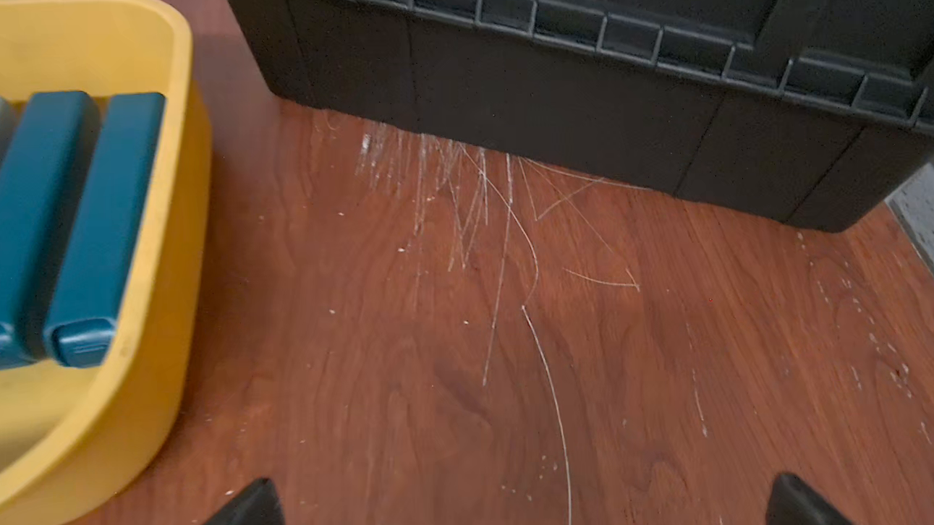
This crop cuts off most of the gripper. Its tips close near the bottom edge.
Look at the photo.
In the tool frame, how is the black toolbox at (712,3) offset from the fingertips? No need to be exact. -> right 0.08 m, then up 0.08 m, then forward 0.17 m
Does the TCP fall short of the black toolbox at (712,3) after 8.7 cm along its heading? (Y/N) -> Y
